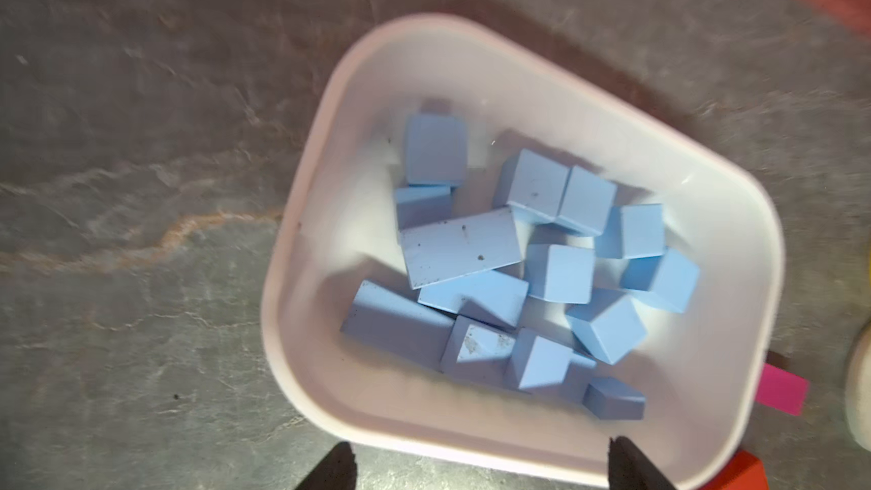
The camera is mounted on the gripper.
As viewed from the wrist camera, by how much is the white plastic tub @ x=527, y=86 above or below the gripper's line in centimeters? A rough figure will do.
8 centimetres up.
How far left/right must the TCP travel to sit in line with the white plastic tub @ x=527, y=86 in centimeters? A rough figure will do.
2 centimetres to the right.
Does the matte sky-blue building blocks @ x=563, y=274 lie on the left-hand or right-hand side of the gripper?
Right.
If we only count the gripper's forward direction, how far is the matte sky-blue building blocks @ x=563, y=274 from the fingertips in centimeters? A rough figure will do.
11 centimetres.
